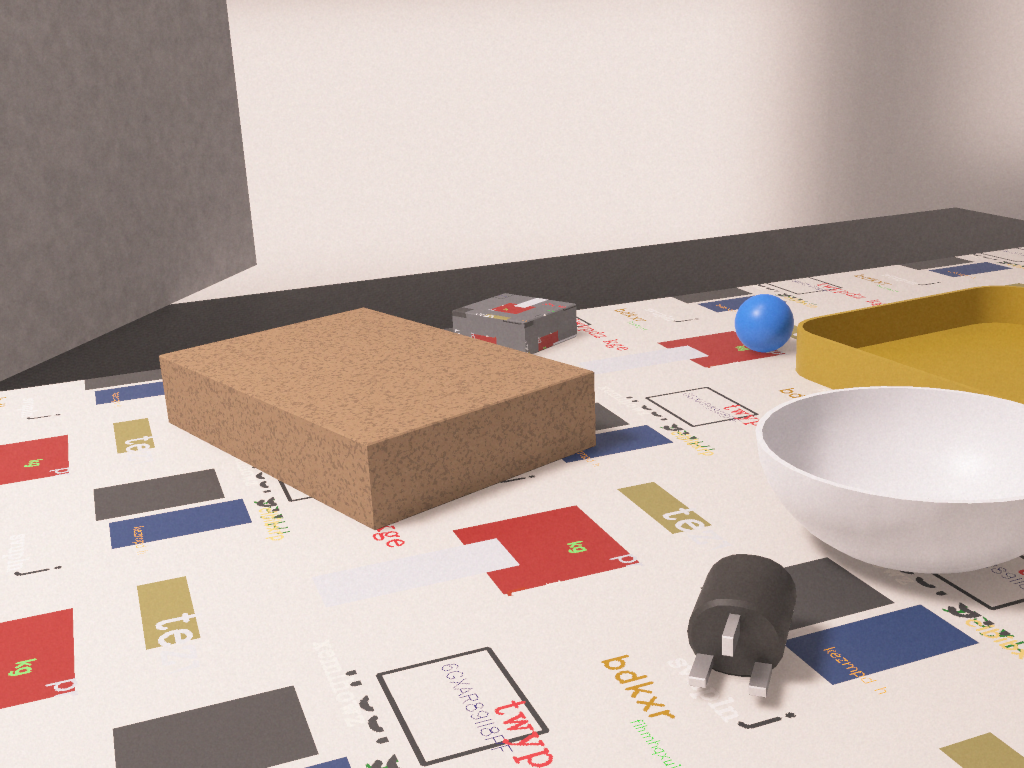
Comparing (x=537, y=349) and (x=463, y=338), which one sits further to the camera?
(x=537, y=349)

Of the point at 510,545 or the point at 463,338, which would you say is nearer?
the point at 510,545

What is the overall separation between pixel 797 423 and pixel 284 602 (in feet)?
0.878

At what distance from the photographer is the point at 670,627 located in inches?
18.42

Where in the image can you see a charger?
[741, 620]

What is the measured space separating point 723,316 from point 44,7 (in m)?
4.018

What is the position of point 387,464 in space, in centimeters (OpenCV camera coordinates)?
(-6.3, 4.0, 56.5)

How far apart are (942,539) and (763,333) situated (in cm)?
36.6

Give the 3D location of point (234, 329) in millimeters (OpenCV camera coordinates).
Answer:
(-1136, -223, 4609)

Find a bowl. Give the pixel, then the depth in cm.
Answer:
(904, 462), 57.8 cm

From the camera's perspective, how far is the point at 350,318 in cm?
79.3

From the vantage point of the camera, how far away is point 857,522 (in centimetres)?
47.0

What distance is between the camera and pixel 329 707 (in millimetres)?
424

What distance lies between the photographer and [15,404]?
0.792 meters

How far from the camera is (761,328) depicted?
2.655ft

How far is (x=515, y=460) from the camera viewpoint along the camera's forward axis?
2.049 ft

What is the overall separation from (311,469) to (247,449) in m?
0.072

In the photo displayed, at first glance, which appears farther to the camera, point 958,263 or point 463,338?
point 958,263

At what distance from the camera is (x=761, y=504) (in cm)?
57.9
